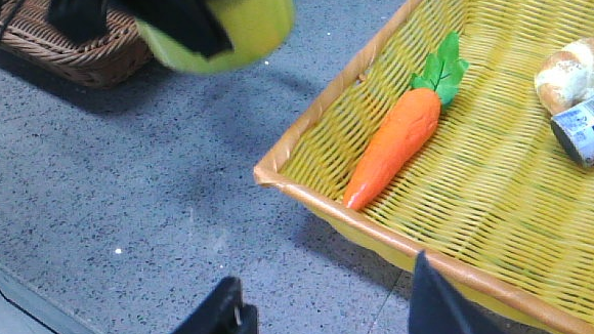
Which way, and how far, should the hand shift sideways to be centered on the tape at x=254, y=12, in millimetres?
Left by 45 millimetres.

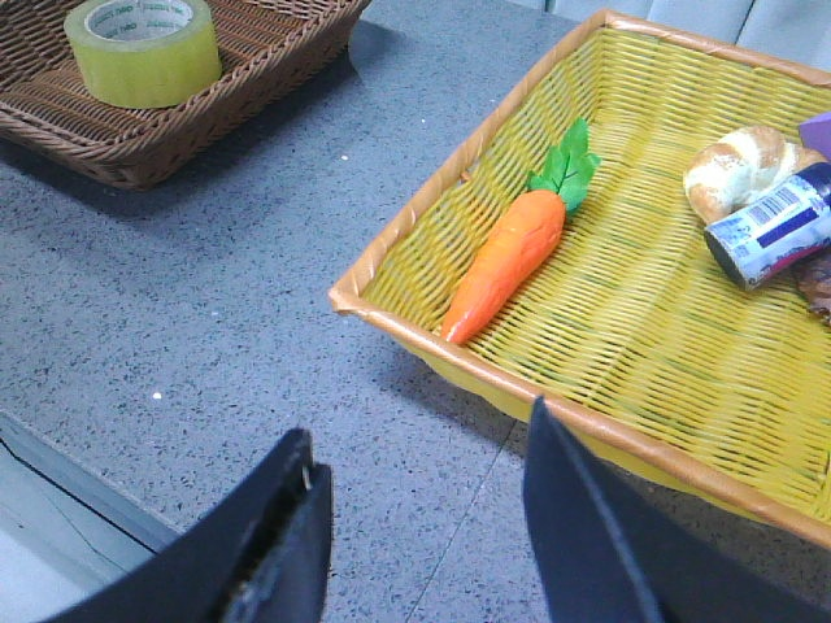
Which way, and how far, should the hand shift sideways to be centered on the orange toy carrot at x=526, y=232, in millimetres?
Right by 66 millimetres.

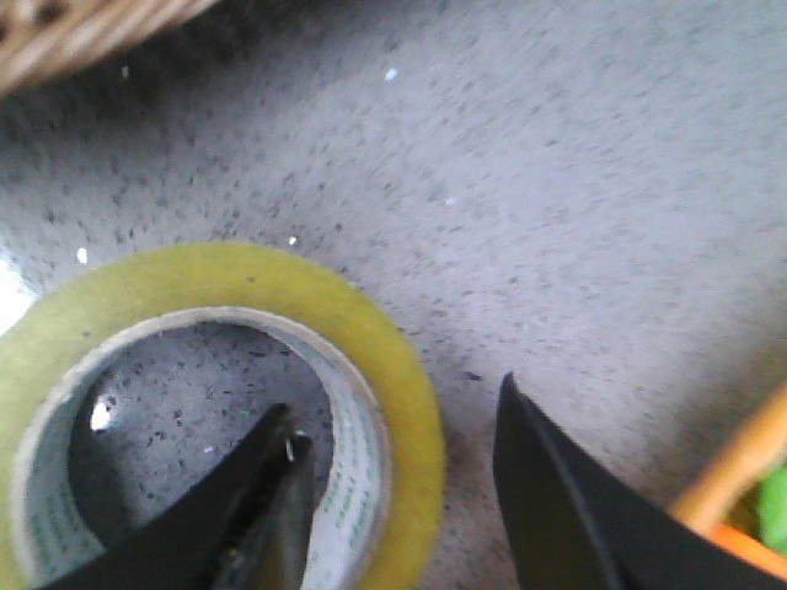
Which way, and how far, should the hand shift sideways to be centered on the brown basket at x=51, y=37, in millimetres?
Left by 64 millimetres.

